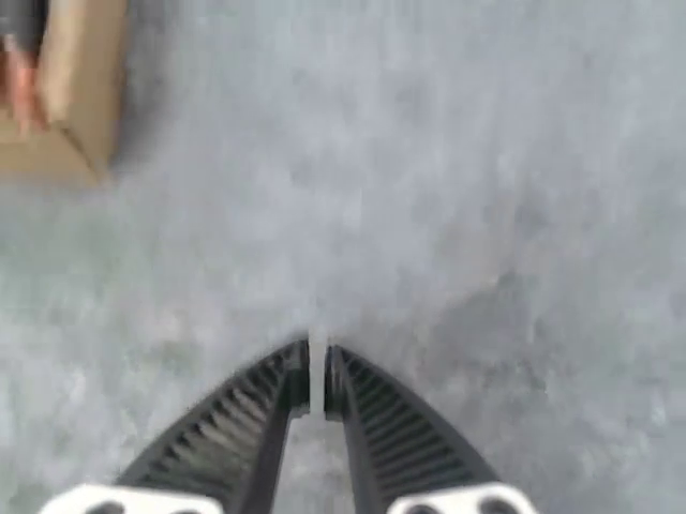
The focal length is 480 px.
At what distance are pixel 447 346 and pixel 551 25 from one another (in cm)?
15.0

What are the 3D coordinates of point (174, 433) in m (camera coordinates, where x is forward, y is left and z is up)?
(0.085, 0.031, -0.031)

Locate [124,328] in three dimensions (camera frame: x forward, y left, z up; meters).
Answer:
(0.162, 0.076, -0.024)

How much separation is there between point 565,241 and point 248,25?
6.13 inches

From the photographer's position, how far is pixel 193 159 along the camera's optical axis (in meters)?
0.183

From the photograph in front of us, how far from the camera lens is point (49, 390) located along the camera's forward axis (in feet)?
0.508

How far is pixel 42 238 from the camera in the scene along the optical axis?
171mm

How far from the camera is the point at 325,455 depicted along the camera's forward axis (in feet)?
0.498

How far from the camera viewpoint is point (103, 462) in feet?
0.489

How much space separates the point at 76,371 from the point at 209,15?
15.1cm

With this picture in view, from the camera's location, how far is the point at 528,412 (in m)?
0.159

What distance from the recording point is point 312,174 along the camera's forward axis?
0.183 meters

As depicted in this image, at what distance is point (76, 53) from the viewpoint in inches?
6.19

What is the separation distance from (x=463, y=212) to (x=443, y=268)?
23 mm

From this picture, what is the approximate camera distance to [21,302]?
163 millimetres

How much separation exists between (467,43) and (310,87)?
7.0 cm

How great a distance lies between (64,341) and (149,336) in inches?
1.08

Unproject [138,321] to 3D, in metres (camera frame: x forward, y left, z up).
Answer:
(0.163, 0.072, -0.022)

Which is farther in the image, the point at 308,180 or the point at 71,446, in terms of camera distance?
the point at 308,180

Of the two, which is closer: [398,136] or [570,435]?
[570,435]

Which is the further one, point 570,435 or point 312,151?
point 312,151
